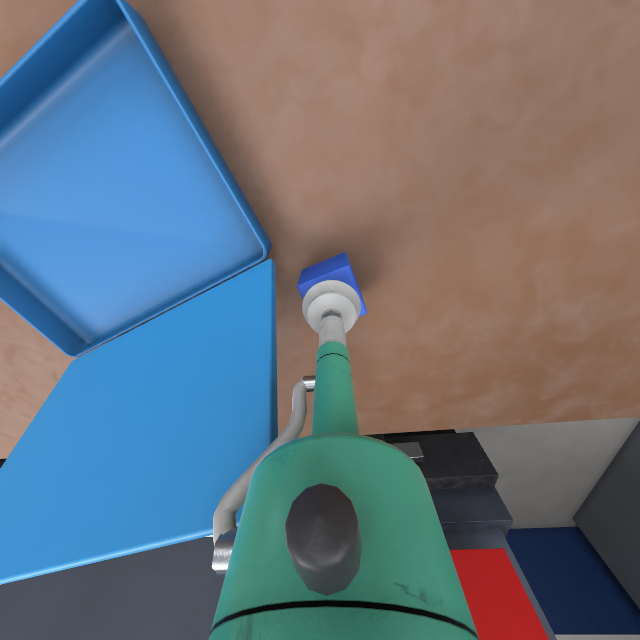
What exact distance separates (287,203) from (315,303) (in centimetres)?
10.9

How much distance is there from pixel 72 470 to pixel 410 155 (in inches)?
13.07

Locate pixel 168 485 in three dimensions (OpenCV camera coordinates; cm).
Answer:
(-7.4, 8.1, 12.1)

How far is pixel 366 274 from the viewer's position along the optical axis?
0.827 feet

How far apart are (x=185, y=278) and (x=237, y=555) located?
0.25 metres

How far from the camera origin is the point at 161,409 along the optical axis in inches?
6.19

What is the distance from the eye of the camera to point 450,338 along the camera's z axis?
11.26 inches

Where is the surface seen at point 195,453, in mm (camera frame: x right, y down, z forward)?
(-63, 67, 125)

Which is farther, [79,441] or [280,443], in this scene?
[79,441]

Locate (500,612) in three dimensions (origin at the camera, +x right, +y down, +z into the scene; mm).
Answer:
(412, 667, 566)

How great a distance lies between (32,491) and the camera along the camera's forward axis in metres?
0.17

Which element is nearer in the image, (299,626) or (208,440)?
(299,626)

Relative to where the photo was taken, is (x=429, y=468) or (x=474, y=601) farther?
(x=429, y=468)

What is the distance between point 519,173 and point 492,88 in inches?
2.65

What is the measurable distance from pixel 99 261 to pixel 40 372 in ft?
0.68

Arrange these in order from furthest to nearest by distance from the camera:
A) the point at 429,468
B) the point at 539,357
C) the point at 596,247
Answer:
the point at 429,468, the point at 539,357, the point at 596,247

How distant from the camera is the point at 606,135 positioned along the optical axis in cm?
19.5

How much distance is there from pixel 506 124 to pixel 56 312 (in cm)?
46.8

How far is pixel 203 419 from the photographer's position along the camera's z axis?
13.7cm

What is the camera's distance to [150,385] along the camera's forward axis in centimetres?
17.9

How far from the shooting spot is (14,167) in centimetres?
21.1

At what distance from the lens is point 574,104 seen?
18.6cm

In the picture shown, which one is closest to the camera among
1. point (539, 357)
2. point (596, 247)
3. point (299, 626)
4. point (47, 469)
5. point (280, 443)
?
point (299, 626)
